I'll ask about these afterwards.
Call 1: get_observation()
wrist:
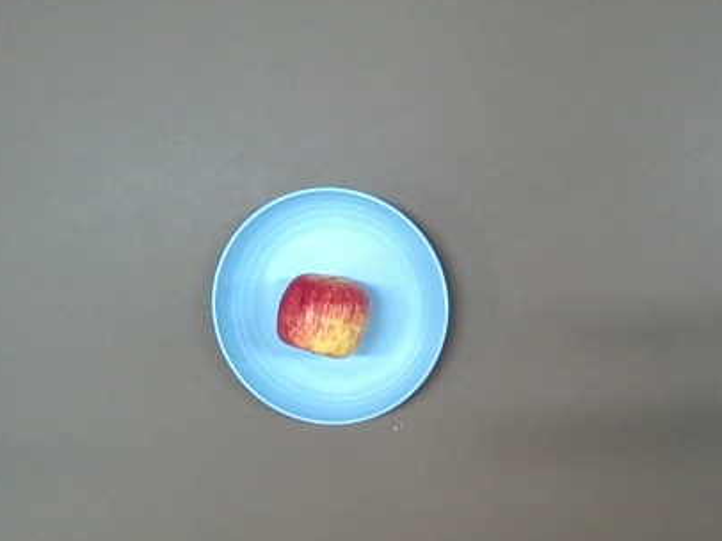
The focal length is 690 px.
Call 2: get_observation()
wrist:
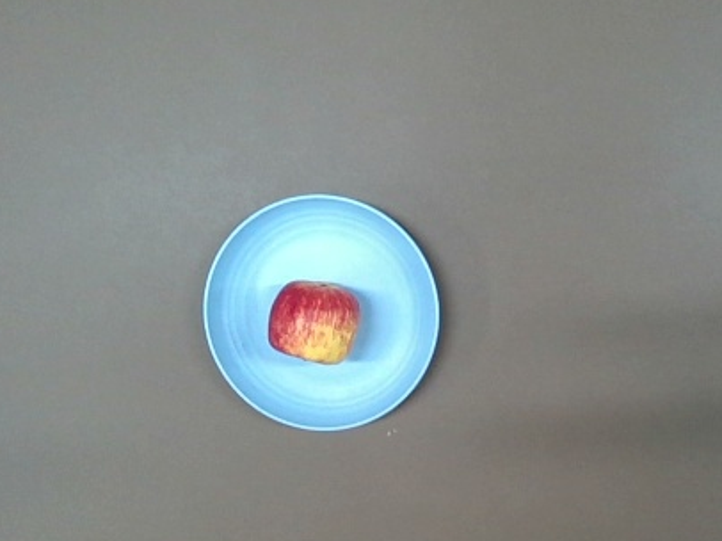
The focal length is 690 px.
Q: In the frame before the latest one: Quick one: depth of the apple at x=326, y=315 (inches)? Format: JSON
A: {"result_in": 20.8}
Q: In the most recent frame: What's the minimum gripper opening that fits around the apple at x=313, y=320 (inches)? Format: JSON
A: {"result_in": 2.7}
